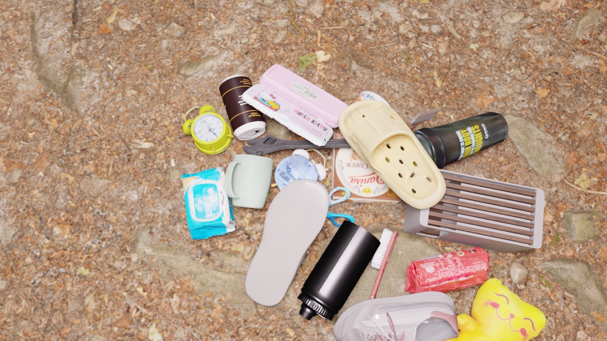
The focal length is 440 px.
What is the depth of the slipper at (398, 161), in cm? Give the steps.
Edges: (351, 104), (437, 203)
True span across the view ≈ 24.7 cm
Span in pixels = √((437 − 351)² + (203 − 104)²) = 131 px
Depth = focal length × true span ÷ span in pixels = 440 × 24.7 ÷ 131 = 83.0 cm
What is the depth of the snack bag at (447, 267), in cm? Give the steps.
Edges: (406, 281), (489, 263)
True span across the view ≈ 16.7 cm
Span in pixels = √((489 − 406)² + (281 − 263)²) = 85 px
Depth = focal length × true span ÷ span in pixels = 440 × 16.7 ÷ 85 = 86.4 cm
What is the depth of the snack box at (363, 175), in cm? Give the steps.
Edges: (333, 148), (387, 203)
True span across the view ≈ 16.4 cm
Span in pixels = √((387 − 333)² + (203 − 148)²) = 77 px
Depth = focal length × true span ÷ span in pixels = 440 × 16.4 ÷ 77 = 93.7 cm
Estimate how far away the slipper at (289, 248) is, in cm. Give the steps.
Edges: (315, 180), (250, 298)
True span across the view ≈ 27.0 cm
Span in pixels = √((315 − 250)² + (298 − 180)²) = 135 px
Depth = focal length × true span ÷ span in pixels = 440 × 27.0 ÷ 135 = 88.0 cm
